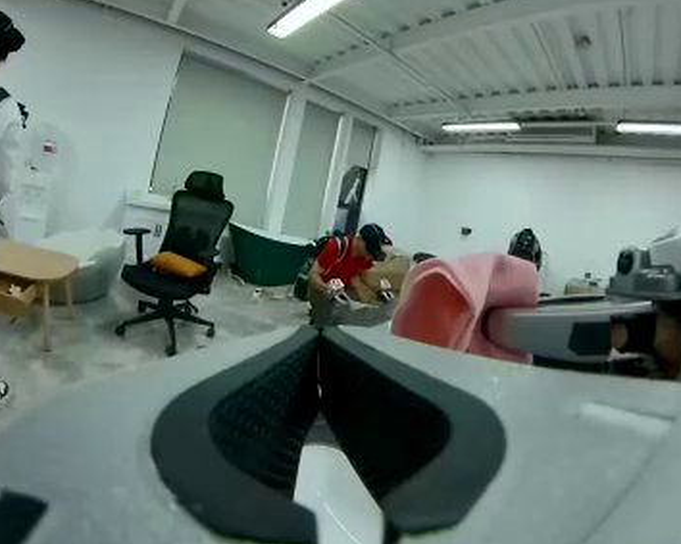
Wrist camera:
camera to point x=353, y=229 distance pls
I need it in m. Format: JSON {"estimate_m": 5.0}
camera to point x=324, y=223 distance pls
I need it in m. Format: JSON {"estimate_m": 4.4}
camera to point x=279, y=47 distance pls
I need it in m. Format: JSON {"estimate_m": 2.7}
camera to point x=262, y=208 distance pls
I need it in m. Format: JSON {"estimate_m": 3.7}
camera to point x=468, y=49 distance pls
I need it in m. Format: JSON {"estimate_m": 2.1}
camera to point x=293, y=229 distance pls
I need it in m. Format: JSON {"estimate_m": 4.1}
What's the straight distance from the cloth located at x=456, y=302 over to point x=279, y=47 (m)? Format: JSON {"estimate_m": 3.8}
